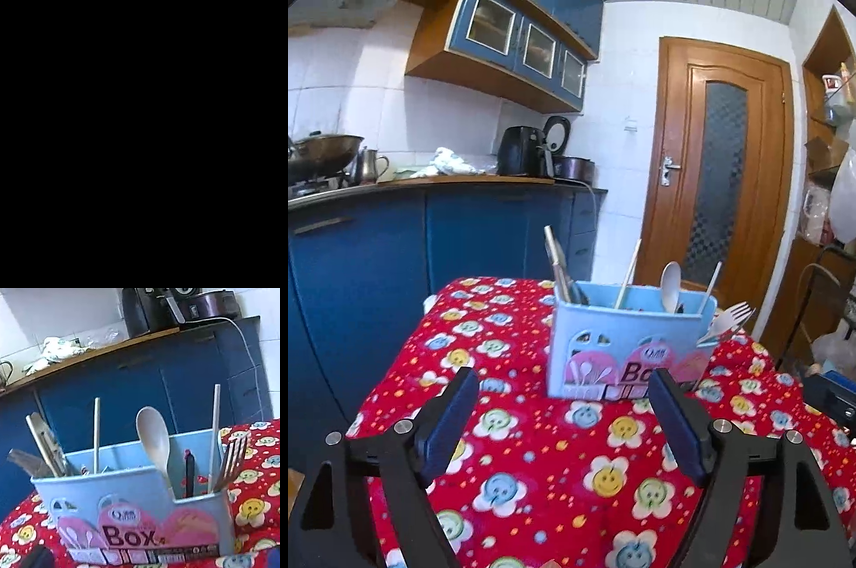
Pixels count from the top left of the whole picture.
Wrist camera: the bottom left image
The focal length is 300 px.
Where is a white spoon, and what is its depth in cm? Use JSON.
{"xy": [156, 436], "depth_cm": 28.8}
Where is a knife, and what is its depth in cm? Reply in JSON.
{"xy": [44, 440], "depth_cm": 32.3}
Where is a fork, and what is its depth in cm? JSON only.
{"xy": [232, 455], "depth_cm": 22.5}
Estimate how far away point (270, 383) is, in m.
1.57
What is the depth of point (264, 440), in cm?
46.5
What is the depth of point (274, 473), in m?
0.37
